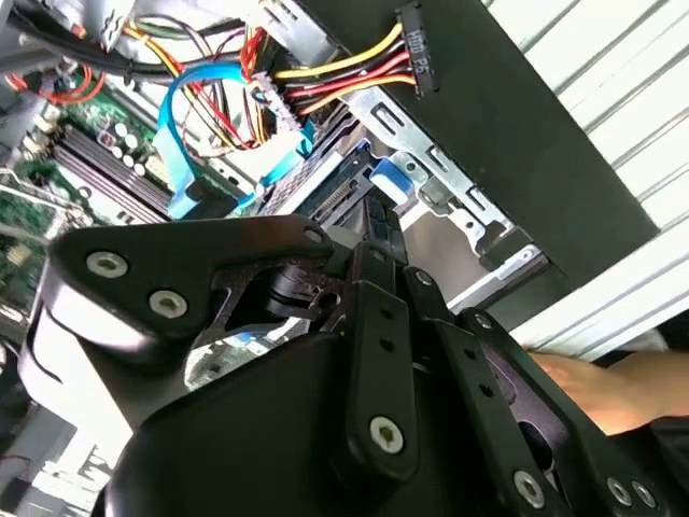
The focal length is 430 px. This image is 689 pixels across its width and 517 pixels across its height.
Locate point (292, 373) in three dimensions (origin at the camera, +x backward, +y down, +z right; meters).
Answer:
(-0.076, 0.021, -0.009)

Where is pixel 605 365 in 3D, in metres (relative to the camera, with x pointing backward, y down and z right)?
(-0.442, 0.114, 0.275)

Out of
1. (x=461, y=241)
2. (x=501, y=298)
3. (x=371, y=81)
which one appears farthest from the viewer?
(x=461, y=241)

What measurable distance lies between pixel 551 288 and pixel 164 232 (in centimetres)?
15.1

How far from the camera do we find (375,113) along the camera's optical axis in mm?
143

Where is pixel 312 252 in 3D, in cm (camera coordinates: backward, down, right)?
(-11.0, -0.1, -0.8)

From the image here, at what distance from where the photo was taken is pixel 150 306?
0.07 meters

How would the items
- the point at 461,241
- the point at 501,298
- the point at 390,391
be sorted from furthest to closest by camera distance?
1. the point at 461,241
2. the point at 501,298
3. the point at 390,391

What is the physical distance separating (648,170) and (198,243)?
1.198 feet

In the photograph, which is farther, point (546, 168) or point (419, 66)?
point (546, 168)

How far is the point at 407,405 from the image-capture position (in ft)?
0.24

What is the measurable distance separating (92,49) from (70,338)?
22.6cm

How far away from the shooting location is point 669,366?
1.453 ft

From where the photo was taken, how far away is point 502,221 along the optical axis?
0.537ft

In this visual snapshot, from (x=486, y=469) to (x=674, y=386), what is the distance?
1.588 feet

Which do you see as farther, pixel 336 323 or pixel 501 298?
pixel 501 298

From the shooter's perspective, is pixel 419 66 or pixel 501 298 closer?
pixel 419 66

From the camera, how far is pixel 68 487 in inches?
14.16

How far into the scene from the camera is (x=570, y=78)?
0.29m

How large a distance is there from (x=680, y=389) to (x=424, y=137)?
0.45m

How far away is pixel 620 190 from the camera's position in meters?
0.15

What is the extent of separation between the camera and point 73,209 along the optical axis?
337mm

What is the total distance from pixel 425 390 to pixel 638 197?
1.130 feet
